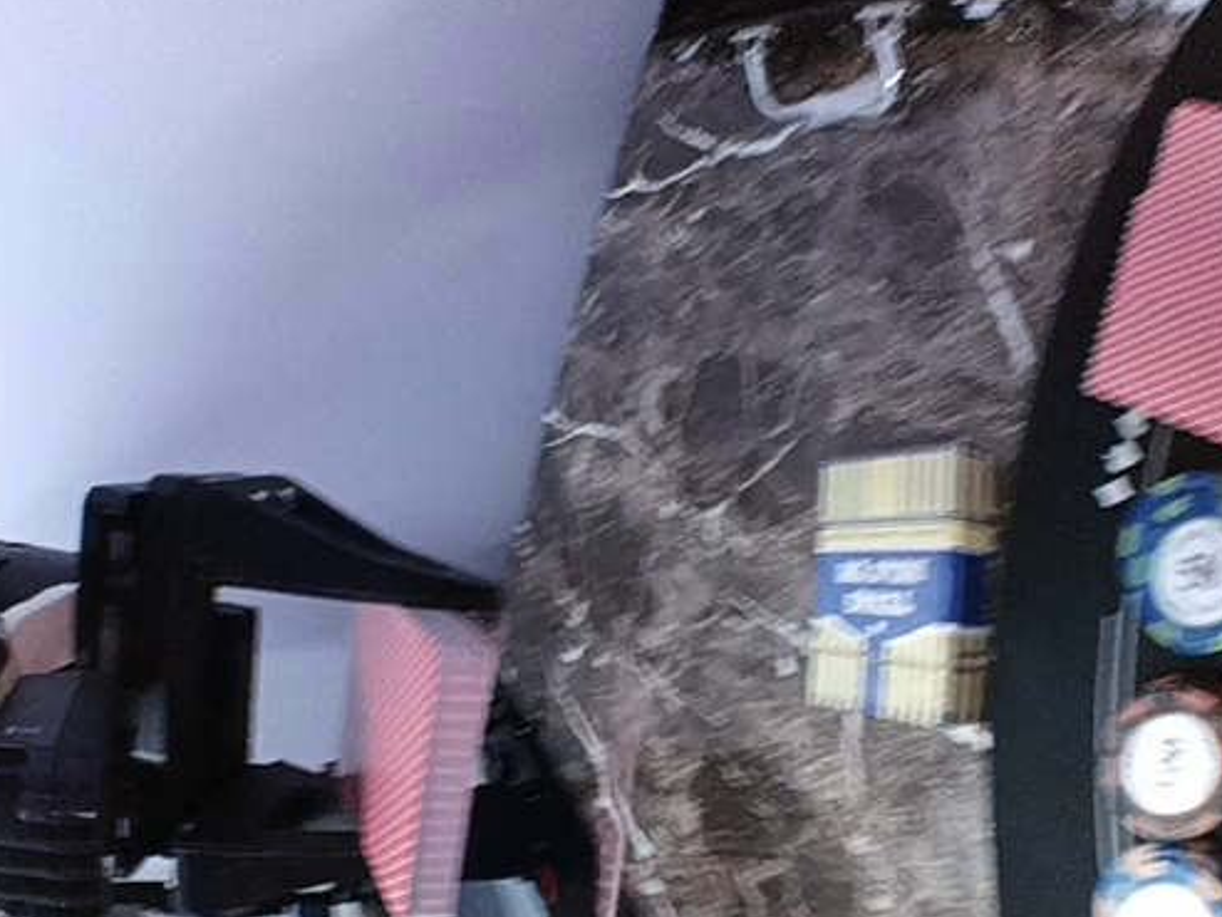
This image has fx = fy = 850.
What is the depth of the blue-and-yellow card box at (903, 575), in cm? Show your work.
True size: about 8.8 cm
Endpoints: (896, 716), (911, 451)
Size in the image = sqrt((911 - 896)^2 + (716 - 451)^2) = 265 px
Distance = focal length * true size / size in the image = 850 * 8.8 / 265 = 28.2 cm
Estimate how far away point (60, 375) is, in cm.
48.7
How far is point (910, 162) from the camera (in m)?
0.29
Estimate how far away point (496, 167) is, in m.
0.54
